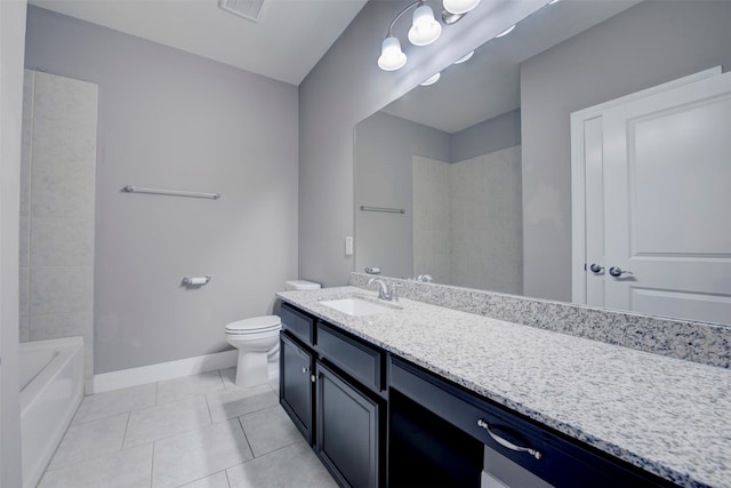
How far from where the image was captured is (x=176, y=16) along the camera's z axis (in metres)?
2.05

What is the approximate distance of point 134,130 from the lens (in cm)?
224

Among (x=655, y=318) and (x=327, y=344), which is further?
(x=327, y=344)

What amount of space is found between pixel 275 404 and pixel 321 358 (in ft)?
3.17

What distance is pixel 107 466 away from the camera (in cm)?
141

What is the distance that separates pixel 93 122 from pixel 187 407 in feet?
6.83

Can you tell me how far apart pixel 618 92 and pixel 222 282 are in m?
2.72

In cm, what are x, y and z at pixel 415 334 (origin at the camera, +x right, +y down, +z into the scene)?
(17, 31, 100)

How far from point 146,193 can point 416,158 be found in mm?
2068

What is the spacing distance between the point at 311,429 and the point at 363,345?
69 centimetres

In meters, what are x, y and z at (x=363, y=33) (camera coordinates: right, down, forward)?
(-0.01, -1.43, 2.01)

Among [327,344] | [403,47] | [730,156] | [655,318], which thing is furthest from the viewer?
[403,47]

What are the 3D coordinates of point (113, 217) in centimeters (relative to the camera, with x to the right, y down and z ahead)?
(-185, -19, 217)

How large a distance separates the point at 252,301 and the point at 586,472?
103 inches

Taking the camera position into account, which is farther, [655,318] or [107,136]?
[107,136]

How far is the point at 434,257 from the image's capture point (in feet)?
5.09

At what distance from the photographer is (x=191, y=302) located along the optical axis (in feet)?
8.00

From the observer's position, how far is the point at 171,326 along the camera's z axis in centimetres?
237

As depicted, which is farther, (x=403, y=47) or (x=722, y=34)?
(x=403, y=47)

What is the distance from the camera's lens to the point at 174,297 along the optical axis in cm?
238

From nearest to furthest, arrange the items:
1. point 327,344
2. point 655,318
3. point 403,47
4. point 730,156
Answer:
point 730,156 < point 655,318 < point 327,344 < point 403,47

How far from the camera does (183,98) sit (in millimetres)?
2422

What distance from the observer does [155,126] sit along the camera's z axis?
231 cm
